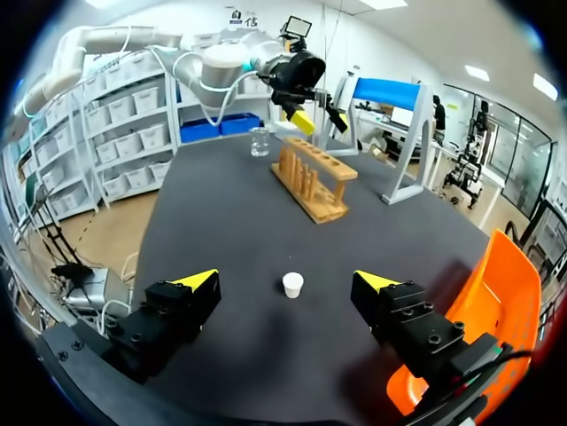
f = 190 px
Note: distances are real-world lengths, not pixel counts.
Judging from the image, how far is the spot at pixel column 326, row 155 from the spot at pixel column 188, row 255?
approximately 29.2 cm

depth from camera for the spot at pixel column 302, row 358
approximately 13.7 cm

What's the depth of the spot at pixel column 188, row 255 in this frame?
approximately 24.1 cm

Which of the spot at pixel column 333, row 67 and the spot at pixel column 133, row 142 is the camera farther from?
the spot at pixel column 333, row 67

